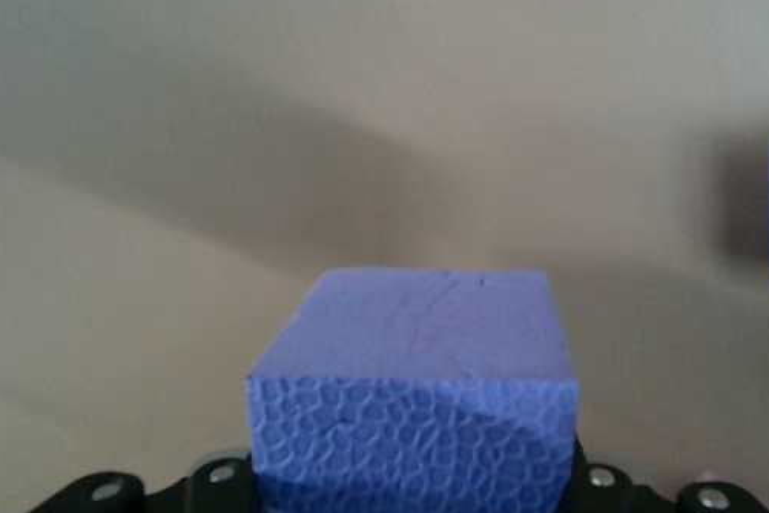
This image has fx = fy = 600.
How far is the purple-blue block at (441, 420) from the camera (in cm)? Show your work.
Actual size ≈ 5.9 cm
Opposite edges: (250, 420), (574, 420)
Apparent size = 574 - 250 = 324 px
Depth = focal length · actual size / apparent size = 600 · 5.9 / 324 = 10.9 cm
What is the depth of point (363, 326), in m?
0.13
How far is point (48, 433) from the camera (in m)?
0.33
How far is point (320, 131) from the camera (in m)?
0.25
